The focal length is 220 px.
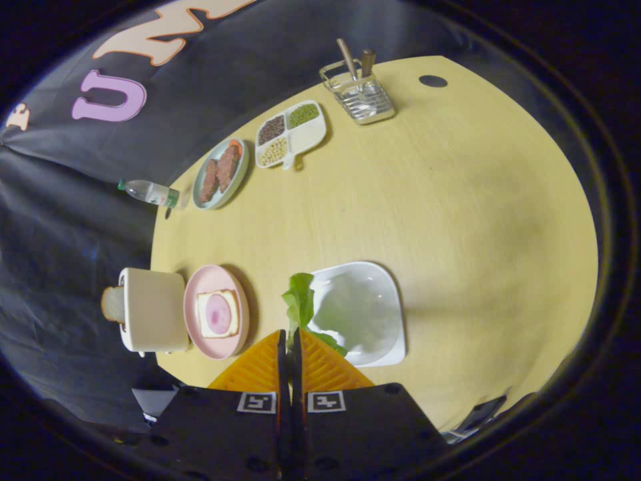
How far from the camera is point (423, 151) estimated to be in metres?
0.26

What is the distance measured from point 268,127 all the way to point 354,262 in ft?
1.29

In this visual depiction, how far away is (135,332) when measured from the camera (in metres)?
0.30

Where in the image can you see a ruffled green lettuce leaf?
(299, 302)

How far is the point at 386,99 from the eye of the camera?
0.876ft

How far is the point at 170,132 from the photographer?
0.57 meters

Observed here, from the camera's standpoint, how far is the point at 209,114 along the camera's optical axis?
0.55 metres

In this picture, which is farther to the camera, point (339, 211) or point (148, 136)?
point (148, 136)

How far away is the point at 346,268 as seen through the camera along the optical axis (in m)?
0.27

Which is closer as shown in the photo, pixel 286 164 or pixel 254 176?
pixel 286 164

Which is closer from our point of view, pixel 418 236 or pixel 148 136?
pixel 418 236

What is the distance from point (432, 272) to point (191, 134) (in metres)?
0.86

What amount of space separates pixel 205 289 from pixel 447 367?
454 mm

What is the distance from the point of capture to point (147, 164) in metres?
0.65

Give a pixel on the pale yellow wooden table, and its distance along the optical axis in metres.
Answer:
(461, 200), 0.226 metres

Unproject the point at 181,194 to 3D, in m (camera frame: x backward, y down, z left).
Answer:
(-0.559, -0.167, 0.416)

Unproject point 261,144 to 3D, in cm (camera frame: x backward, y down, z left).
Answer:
(-42.0, -24.0, 12.1)

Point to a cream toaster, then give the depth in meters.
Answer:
[152, 309], 0.357 meters

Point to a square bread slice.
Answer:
(206, 326)

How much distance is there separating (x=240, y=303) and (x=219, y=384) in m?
0.27

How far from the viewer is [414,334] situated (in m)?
0.21
